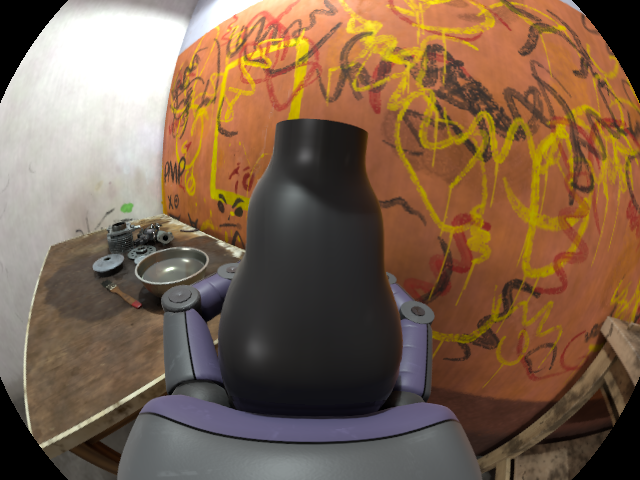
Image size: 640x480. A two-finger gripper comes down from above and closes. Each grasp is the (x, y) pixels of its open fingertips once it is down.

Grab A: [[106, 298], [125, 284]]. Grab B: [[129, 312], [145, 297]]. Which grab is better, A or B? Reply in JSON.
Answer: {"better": "A", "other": "off_balance"}

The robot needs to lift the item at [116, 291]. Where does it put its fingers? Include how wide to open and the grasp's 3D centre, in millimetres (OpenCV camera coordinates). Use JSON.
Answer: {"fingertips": [[112, 301], [128, 288]], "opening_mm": 60, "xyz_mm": [-464, 128, 318]}

